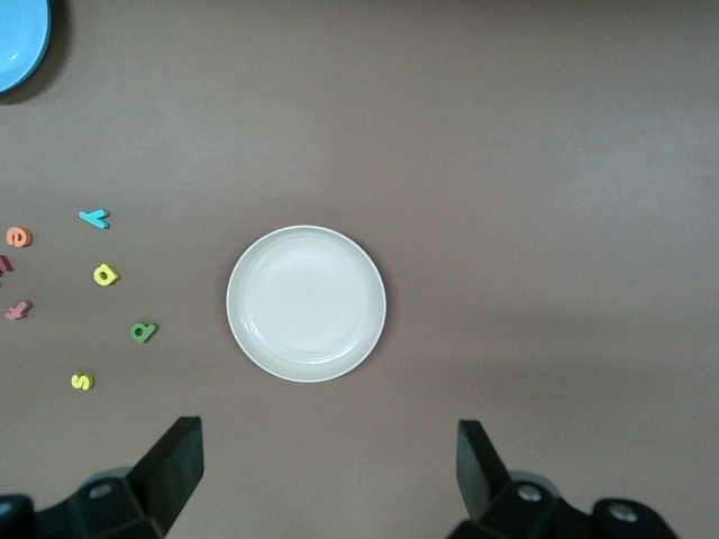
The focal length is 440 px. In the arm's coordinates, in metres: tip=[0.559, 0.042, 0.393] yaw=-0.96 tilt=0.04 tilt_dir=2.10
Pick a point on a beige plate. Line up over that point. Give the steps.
Beige plate: at (306, 303)
Going straight down, the gripper lands at: (362, 283)
Gap right in the image: about -0.073 m
Gap up in the image: about -0.026 m
Image right, in the arm's axes = (cos(yaw), sin(yaw)) = (cos(-0.96), sin(-0.96)) = (0.574, -0.819)
Image up, in the arm's axes = (-sin(yaw), cos(yaw)) = (0.819, 0.574)
Move = gap right * image right + gap up * image up = -0.073 * (0.574, -0.819) + (-0.026) * (0.819, 0.574) = (-0.063, 0.045) m
Target = tip + move = (0.559, 0.042) + (-0.063, 0.045) = (0.496, 0.087) m
Length of the move = sqrt((-0.063)^2 + 0.045^2) = 0.077 m
Lined up already (within 0.02 m)? 0.077 >= 0.02, so no
